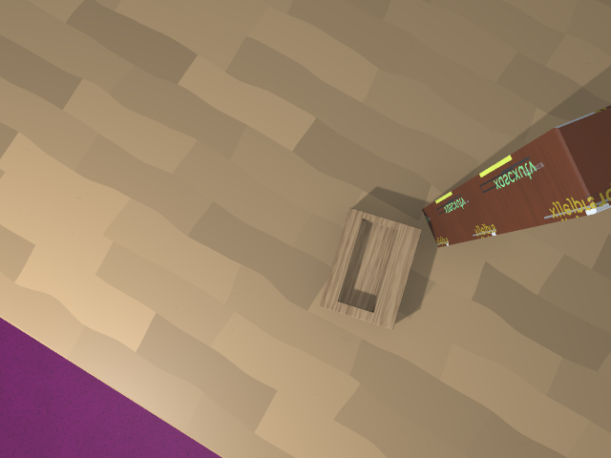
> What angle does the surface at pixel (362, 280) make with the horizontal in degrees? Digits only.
0
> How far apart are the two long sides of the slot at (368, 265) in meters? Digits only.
0.029
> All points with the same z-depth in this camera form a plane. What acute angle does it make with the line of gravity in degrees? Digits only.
84
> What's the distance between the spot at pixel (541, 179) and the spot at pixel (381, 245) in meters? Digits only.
0.180
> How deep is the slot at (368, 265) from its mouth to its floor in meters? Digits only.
0.010
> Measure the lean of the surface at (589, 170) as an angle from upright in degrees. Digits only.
90
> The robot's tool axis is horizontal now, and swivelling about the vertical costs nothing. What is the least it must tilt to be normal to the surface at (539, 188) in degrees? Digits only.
0
